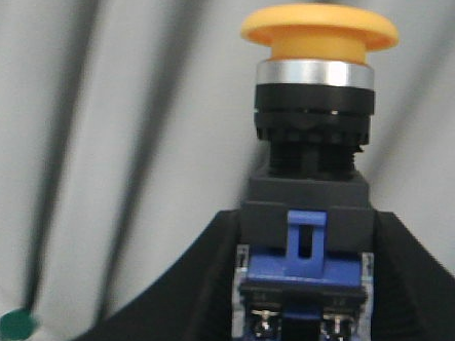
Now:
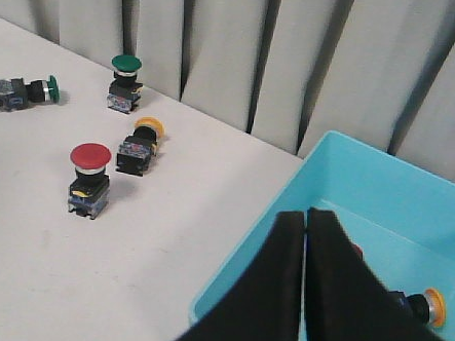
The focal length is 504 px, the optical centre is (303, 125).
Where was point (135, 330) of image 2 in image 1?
out of view
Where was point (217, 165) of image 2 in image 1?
out of view
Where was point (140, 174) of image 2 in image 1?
out of view
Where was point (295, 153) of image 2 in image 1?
out of view
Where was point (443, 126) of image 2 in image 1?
out of view
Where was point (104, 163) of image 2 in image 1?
out of view
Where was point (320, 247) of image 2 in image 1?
on the gripper
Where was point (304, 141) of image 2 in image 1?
out of view
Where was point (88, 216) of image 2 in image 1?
out of view
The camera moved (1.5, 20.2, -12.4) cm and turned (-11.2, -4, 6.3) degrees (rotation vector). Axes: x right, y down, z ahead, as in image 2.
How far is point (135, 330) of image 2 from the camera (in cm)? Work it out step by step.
Same point in image 1: out of view, so can't triangulate
Estimated depth ≈ 45.4 cm
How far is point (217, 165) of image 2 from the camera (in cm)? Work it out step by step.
Same point in image 1: out of view, so can't triangulate
Estimated depth ≈ 66.6 cm
